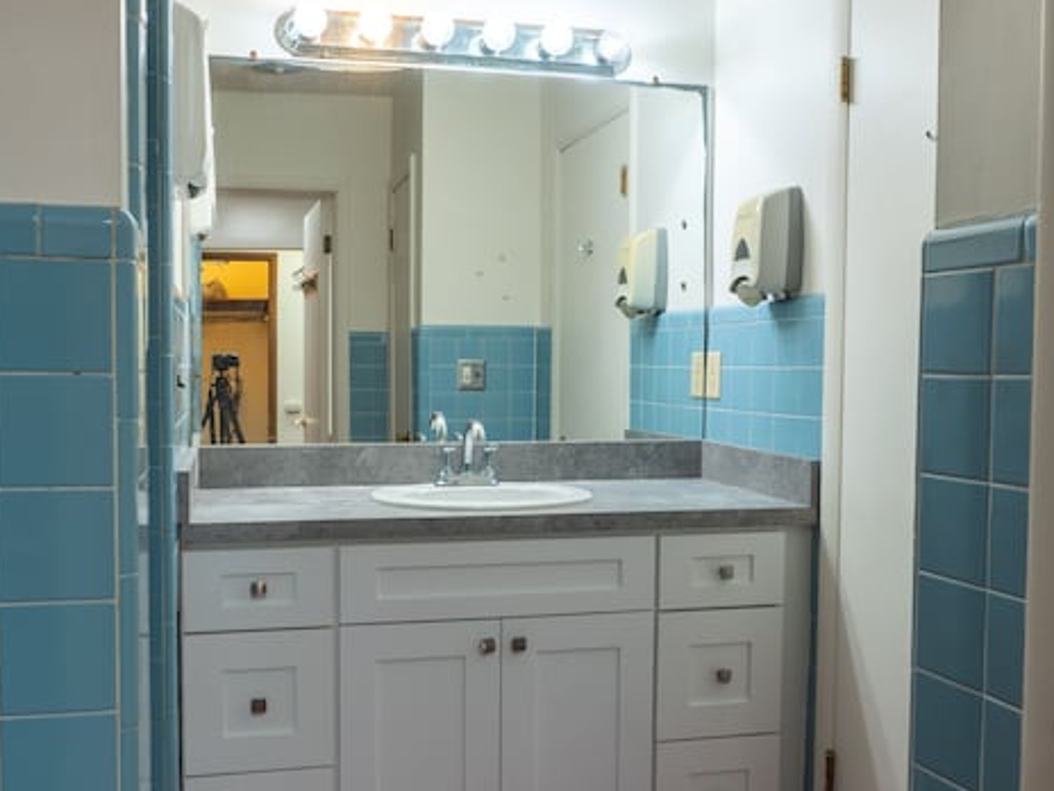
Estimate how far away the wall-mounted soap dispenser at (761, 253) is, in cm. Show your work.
Edge pixels: (773, 190), (763, 302)
Physical size ≈ 23.9 cm
Size in the image = √((773 − 763)² + (302 − 190)²) = 112 px
Focal length ≈ 1240 px
Depth = focal length × physical size ÷ size in the image = 1240 × 23.9 ÷ 112 = 264.6 cm
